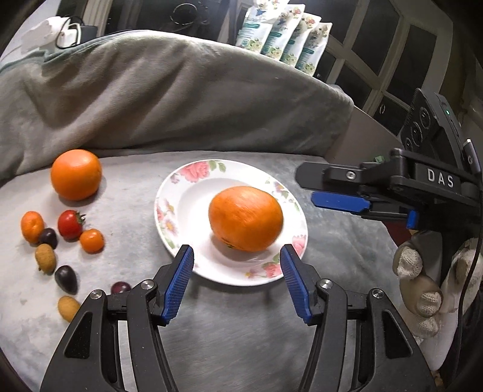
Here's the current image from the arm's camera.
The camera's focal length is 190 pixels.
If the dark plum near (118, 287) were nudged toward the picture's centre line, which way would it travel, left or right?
Right
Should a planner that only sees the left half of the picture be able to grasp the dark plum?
Yes
